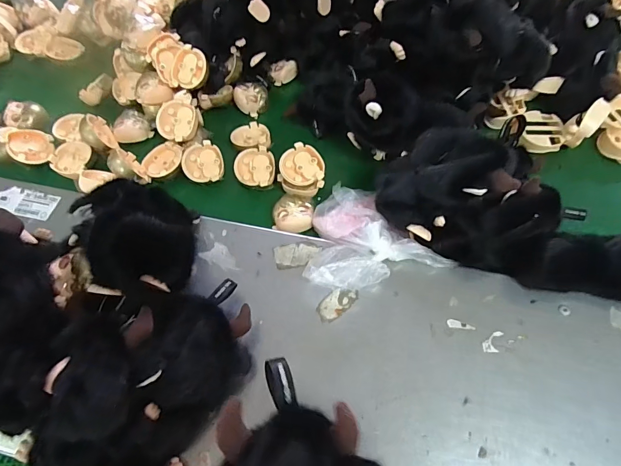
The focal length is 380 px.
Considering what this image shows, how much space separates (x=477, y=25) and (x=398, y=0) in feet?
0.40

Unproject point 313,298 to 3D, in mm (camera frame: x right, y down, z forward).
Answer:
(3, 61, 349)

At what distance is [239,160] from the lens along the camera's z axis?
444 mm

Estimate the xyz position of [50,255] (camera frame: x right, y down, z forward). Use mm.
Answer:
(-198, 17, 285)

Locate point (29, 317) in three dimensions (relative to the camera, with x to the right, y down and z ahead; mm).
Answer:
(-193, 58, 258)

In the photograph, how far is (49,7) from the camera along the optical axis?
58.7 cm

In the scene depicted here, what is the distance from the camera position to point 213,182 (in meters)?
0.44

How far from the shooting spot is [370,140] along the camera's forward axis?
0.41m

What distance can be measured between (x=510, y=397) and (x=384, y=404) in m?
0.10

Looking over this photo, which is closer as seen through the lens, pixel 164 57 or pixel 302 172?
pixel 302 172

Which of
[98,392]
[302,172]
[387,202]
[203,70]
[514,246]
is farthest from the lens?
[203,70]

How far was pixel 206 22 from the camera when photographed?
0.47 meters

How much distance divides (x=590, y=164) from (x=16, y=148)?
0.68 metres

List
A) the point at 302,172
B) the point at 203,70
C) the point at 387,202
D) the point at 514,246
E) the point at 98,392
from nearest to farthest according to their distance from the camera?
the point at 98,392 < the point at 514,246 < the point at 387,202 < the point at 302,172 < the point at 203,70

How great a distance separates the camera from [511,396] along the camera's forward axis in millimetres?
306

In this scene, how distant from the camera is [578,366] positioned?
0.31 m

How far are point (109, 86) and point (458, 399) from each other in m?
0.55

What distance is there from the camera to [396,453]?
11.34 inches

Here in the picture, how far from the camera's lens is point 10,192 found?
416mm

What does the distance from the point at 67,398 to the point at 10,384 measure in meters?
0.04

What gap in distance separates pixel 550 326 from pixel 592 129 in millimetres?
236

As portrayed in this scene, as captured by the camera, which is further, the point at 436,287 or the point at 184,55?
the point at 184,55

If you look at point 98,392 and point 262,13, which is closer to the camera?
point 98,392
